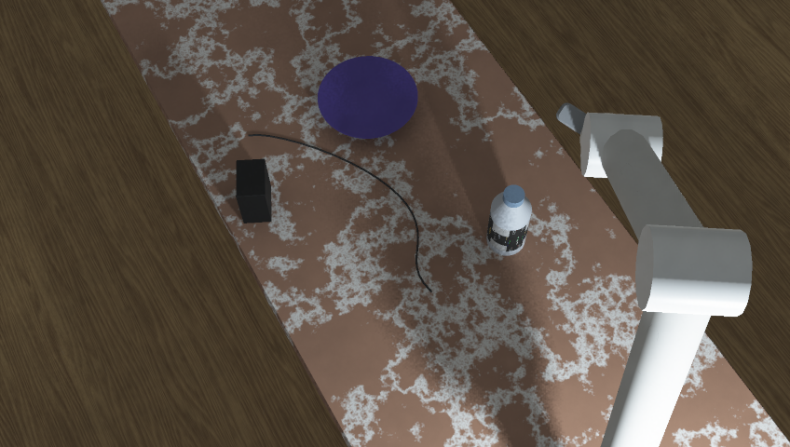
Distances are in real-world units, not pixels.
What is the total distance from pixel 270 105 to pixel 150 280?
92.7 cm

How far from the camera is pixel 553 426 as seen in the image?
1.39 m

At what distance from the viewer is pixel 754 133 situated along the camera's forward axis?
260.7 cm

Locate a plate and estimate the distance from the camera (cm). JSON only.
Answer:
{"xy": [367, 97], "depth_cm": 165.2}

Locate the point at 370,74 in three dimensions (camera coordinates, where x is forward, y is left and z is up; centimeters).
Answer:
(166.8, 4.1, 24.7)

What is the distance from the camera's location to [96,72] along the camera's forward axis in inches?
107.13

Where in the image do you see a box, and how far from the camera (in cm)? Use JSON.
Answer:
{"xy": [253, 191], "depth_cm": 147.8}

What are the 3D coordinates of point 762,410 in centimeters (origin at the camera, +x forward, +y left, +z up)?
(140.0, -51.0, -25.9)

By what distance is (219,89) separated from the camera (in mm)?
1666

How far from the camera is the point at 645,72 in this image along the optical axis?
2.70 meters

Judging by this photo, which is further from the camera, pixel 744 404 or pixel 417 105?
pixel 417 105

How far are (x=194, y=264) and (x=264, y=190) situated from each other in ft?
3.35

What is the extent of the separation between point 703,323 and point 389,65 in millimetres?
916

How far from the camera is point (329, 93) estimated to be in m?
1.64

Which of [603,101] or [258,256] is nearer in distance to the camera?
[258,256]

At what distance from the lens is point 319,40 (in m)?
1.71

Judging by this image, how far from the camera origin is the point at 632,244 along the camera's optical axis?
1524mm

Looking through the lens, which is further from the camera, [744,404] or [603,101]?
[603,101]

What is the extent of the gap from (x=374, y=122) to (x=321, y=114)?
8.7 centimetres
